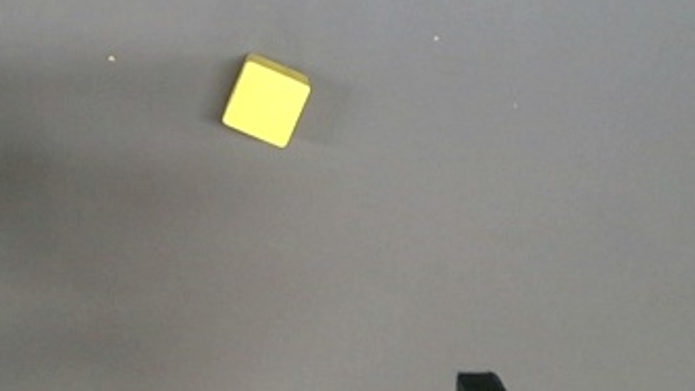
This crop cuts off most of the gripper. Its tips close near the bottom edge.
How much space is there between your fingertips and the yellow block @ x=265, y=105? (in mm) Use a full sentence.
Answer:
The separation between the fingertips and the yellow block @ x=265, y=105 measures 406 millimetres.
